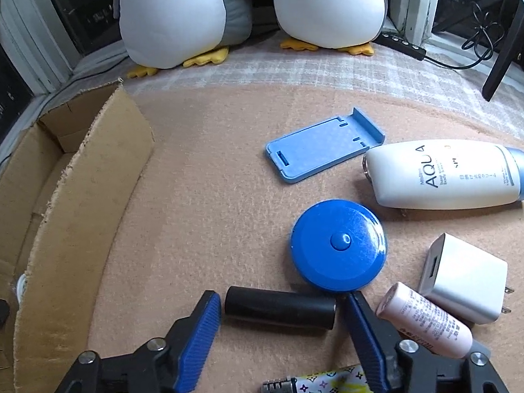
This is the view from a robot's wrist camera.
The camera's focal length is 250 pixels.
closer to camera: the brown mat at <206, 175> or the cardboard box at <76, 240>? It looks like the cardboard box is nearer.
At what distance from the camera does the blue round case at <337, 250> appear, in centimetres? 12.0cm, roughly.
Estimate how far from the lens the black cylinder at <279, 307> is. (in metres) Roughly 0.111m.
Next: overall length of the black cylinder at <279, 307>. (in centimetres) close to 5.1cm
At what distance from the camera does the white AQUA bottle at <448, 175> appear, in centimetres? 11.8cm or so.
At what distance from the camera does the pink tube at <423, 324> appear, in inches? It's 3.8in away.
